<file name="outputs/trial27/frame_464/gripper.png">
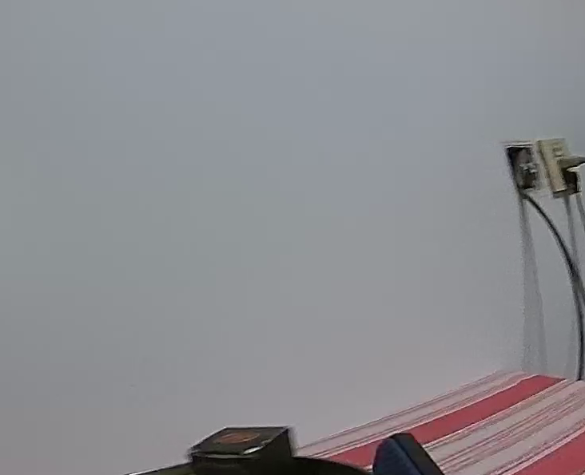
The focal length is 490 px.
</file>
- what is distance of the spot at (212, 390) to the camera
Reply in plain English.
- Roughly 49 centimeters from the viewpoint.
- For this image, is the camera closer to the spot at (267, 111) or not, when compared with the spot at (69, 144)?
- No.
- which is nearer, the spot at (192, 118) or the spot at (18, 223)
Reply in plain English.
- The spot at (18, 223) is closer.
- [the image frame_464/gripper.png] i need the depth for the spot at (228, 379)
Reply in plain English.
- It's 50 centimeters away.
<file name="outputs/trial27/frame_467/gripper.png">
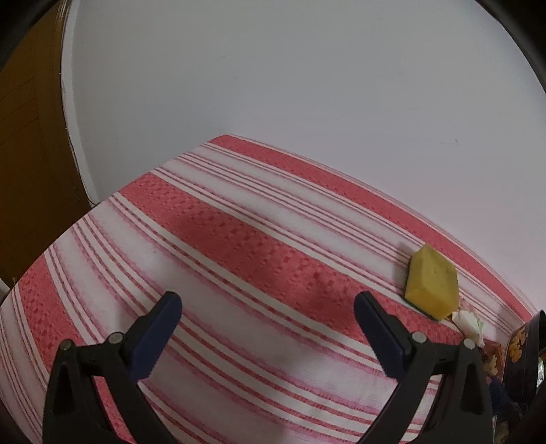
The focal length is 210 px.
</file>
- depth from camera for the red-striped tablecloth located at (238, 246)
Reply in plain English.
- Close to 17 centimeters.
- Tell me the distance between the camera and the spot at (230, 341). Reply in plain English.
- 12 centimeters, roughly.
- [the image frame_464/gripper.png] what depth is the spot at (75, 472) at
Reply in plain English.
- Looks like 43 centimeters.
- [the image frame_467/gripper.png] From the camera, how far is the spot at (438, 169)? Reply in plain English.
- Roughly 22 centimeters from the viewpoint.
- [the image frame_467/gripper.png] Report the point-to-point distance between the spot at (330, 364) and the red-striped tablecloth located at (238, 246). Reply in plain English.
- It's about 11 centimeters.
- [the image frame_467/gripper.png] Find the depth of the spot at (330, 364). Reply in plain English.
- Close to 11 centimeters.
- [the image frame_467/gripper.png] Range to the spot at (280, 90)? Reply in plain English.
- 26 centimeters or so.
